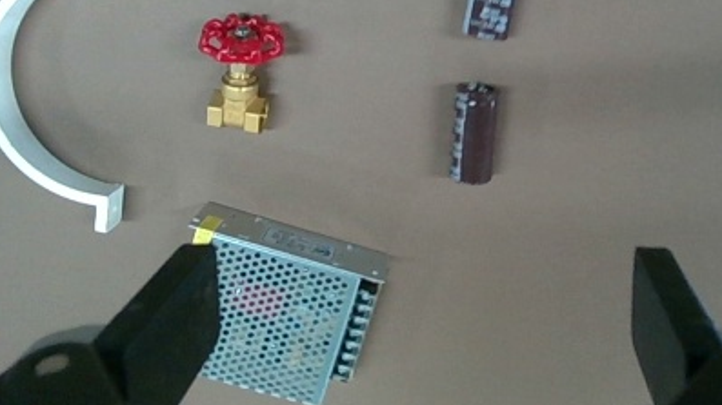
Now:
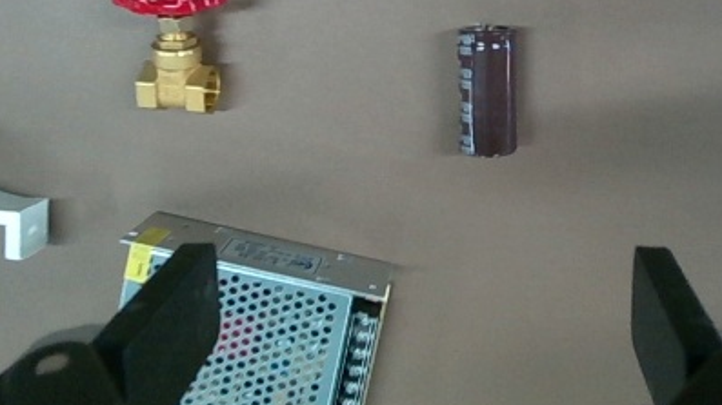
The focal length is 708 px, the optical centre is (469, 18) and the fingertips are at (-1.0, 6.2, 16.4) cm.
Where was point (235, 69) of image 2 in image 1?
[281, 99]
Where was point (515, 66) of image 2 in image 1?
[496, 118]
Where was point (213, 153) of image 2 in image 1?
[259, 162]
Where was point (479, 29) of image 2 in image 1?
[471, 88]
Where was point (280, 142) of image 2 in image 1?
[312, 157]
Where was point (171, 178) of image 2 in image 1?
[225, 178]
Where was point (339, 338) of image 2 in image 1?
[347, 309]
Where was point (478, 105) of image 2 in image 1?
[467, 145]
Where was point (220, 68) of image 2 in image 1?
[270, 97]
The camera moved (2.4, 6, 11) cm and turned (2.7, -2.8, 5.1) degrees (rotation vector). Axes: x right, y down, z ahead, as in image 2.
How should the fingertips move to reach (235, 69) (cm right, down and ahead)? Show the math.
Same point in image 1: (281, 99)
Lens distortion: small
Without the rotation = (281, 99) rotated by (-2.7, 2.8, -5.1) degrees = (326, 147)
Parallax in x = 326 - 235 = 91 px
Pixels from centre = 326 - 469 = -143 px
Depth = (focal length * move right - pixels from centre * move ahead) / parallax = (708 * 2.4 - (-143) * 11) / 91 = (1699.2 - (-1573)) / 91 = 3272.2 / 91 = 36.0 cm
Right of the camera = (x - centre x) * depth / focal length = (235 - 469) * 36.0 / 708 = -11.9 cm
Down from the camera = (y - centre y) * depth / focal length = (69 - 18) * 36.0 / 708 = 2.6 cm
From the fingertips = (right, down, depth) - fingertips = (-11.9, 2.6, 36.0) - (-1.0, 6.2, 16.4) = (-10.9, -3.6, 19.6) cm
Would the fingertips close on that exact spot? no
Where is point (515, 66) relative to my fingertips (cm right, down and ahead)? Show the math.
Same point in image 1: (496, 118)
Lens distortion: small
Without the rotation = (496, 118) rotated by (-2.7, 2.8, -5.1) degrees = (541, 148)
Parallax in y = 148 - 66 = 82 px
Pixels from centre = 148 - 18 = 130 px
Depth = (focal length * move down - pixels from centre * move ahead) / parallax = (708 * 6 - 130 * 11) / 82 = (4248 - 1430) / 82 = 2818 / 82 = 34.4 cm
Right of the camera = (x - centre x) * depth / focal length = (515 - 469) * 34.4 / 708 = 2.2 cm
Down from the camera = (y - centre y) * depth / focal length = (66 - 18) * 34.4 / 708 = 2.3 cm
From the fingertips = (right, down, depth) - fingertips = (2.2, 2.3, 34.4) - (-1.0, 6.2, 16.4) = (3.2, -3.9, 18.0) cm
Would the fingertips close on that exact spot? no
